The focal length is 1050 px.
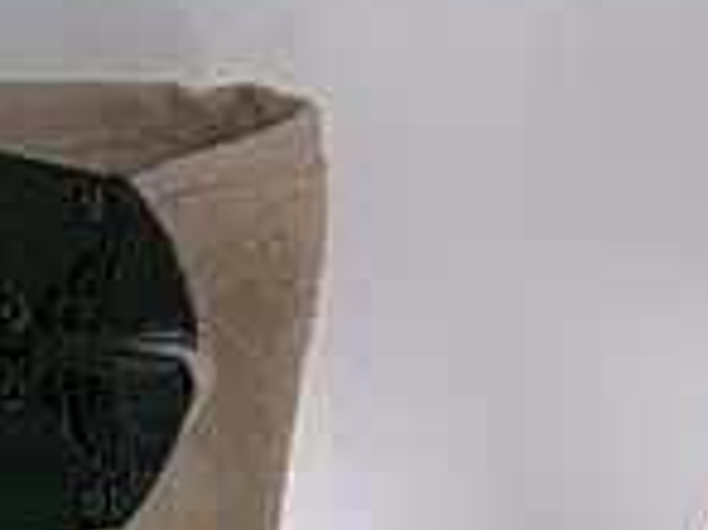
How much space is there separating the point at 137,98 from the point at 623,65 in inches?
8.68

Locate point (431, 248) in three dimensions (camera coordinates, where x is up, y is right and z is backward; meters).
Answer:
(0.006, 0.029, -0.377)

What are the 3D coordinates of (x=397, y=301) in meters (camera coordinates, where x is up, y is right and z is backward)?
(-0.013, 0.016, -0.372)

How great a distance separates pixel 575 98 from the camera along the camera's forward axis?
1.339ft

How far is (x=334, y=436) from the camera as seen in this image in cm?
36.9

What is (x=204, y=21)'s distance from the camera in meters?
0.29

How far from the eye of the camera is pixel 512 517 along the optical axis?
45.8cm

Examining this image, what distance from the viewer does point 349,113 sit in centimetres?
33.6

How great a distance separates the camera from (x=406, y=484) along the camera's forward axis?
403 mm

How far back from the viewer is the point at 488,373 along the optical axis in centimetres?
41.8

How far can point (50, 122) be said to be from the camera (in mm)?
267

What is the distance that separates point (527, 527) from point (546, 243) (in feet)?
0.45

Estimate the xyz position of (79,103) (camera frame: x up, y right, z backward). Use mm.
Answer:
(38, -64, -271)

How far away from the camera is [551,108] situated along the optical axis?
39.9 cm

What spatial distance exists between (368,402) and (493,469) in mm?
91

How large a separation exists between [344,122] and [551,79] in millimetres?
100
